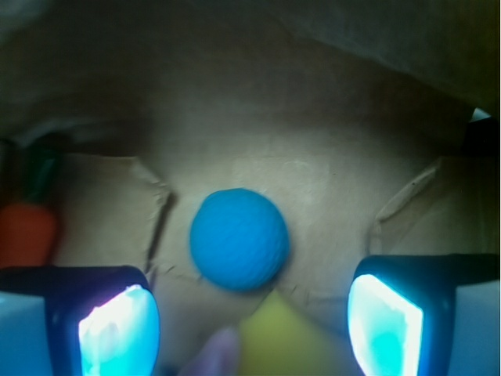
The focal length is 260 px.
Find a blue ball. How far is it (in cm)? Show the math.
Location: (239, 239)
Edges: (194, 217), (285, 263)
Apparent span = √((285 − 194)² + (263 − 217)²) = 102 px
Actual span ≈ 4.0 cm
Distance from the camera = focal length × actual span ÷ apparent span = 260 × 4.0 ÷ 102 = 10.2 cm
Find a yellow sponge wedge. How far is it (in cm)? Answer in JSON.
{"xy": [286, 341], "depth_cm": 9.1}
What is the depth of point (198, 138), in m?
0.142
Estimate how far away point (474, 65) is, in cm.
6.0
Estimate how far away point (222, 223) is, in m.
0.097
